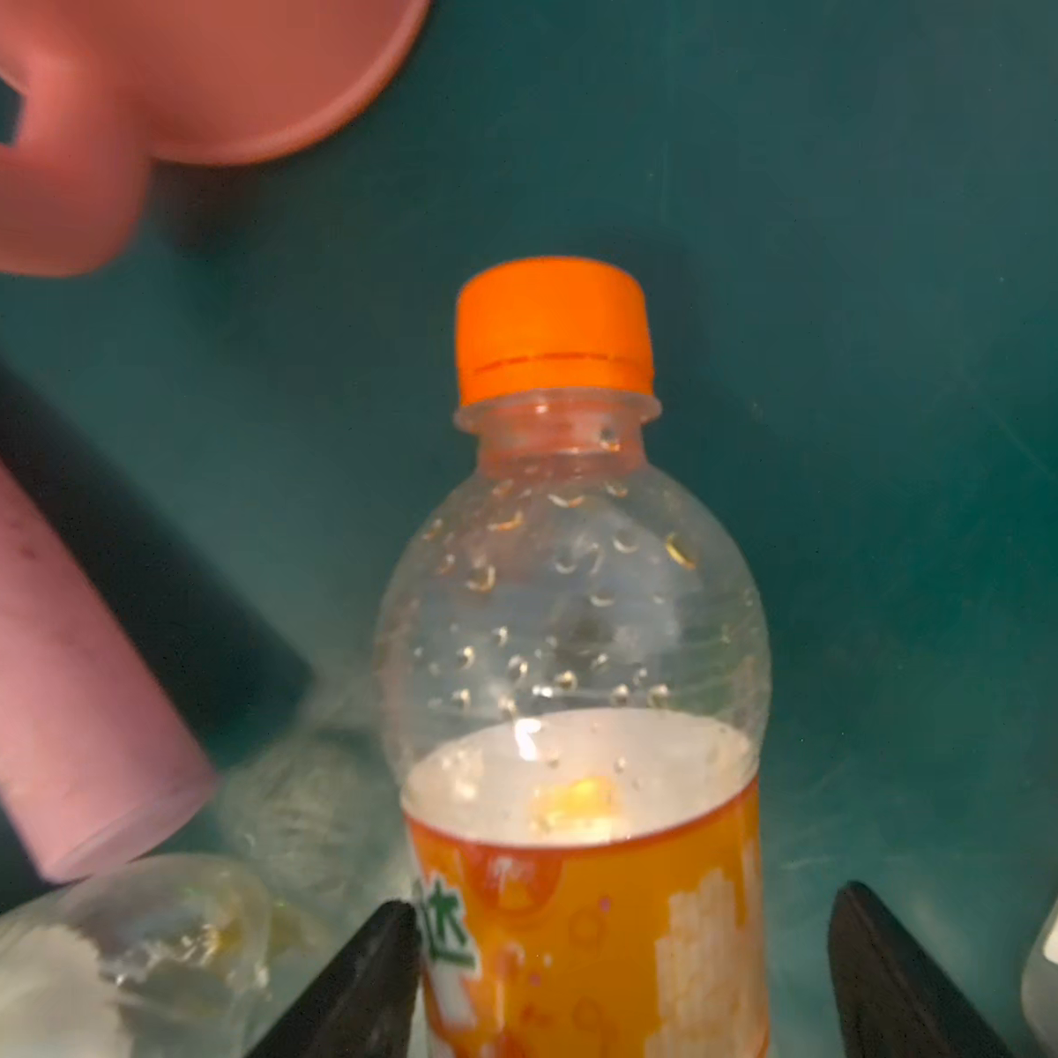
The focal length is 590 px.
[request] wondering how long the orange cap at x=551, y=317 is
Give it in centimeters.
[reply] About 3.0 centimeters
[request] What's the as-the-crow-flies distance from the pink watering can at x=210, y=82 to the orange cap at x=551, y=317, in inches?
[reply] About 2.6 inches
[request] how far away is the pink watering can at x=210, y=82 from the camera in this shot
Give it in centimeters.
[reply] About 9.3 centimeters
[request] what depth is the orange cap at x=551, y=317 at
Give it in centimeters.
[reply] About 8.8 centimeters
